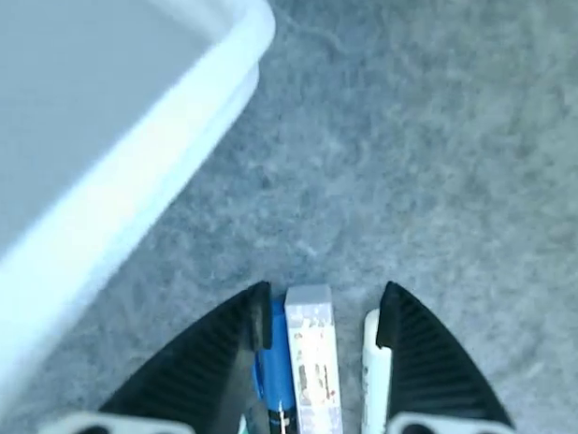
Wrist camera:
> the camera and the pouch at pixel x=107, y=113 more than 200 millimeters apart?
No.
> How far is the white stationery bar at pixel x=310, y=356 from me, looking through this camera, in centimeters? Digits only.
14.9
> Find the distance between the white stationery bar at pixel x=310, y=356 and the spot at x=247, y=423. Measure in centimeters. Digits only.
5.0
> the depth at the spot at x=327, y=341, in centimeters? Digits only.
14.7
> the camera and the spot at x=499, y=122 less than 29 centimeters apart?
Yes.
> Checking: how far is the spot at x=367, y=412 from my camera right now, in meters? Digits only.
0.167
